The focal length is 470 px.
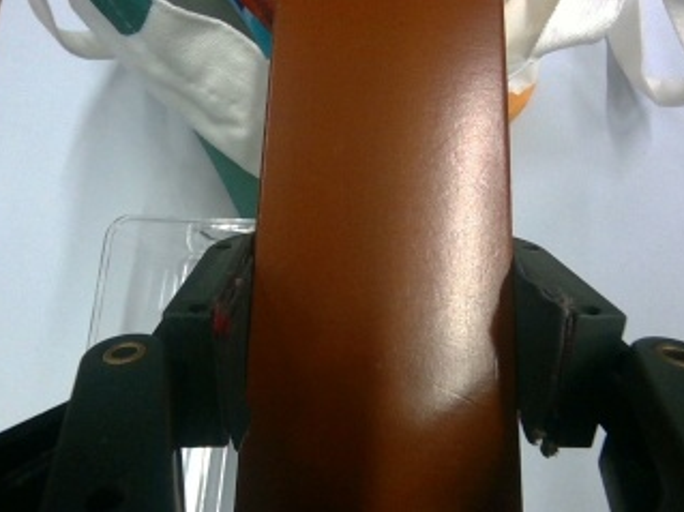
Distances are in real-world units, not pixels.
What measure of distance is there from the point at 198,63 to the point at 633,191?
236mm

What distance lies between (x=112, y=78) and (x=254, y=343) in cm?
29.7

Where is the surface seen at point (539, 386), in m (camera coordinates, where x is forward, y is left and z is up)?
(0.081, -0.034, -0.022)

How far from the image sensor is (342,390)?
88 millimetres

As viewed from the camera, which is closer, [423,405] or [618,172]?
[423,405]

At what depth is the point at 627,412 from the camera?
0.228ft

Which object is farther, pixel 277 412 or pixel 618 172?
pixel 618 172

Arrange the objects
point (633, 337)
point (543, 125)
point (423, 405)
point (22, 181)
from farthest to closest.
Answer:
point (22, 181) > point (543, 125) > point (633, 337) > point (423, 405)

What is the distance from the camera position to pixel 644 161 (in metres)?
0.26

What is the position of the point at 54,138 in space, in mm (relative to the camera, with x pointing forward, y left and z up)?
(309, 196, 80)

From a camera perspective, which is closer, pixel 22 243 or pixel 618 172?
pixel 618 172

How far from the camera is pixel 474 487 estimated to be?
0.274 feet

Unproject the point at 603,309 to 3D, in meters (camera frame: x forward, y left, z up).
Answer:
(0.074, -0.041, -0.008)

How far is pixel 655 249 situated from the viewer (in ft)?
0.83

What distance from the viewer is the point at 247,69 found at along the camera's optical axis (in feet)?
0.55

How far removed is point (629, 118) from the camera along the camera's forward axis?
0.27 m

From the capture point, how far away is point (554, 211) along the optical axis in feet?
0.87

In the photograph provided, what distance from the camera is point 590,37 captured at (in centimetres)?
17.3

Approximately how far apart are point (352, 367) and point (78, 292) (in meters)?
0.26

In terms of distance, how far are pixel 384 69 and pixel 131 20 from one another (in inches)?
3.87

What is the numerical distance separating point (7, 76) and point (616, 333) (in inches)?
15.87

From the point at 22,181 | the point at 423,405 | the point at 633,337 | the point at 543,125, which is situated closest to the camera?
the point at 423,405

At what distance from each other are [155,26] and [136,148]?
16.5 centimetres
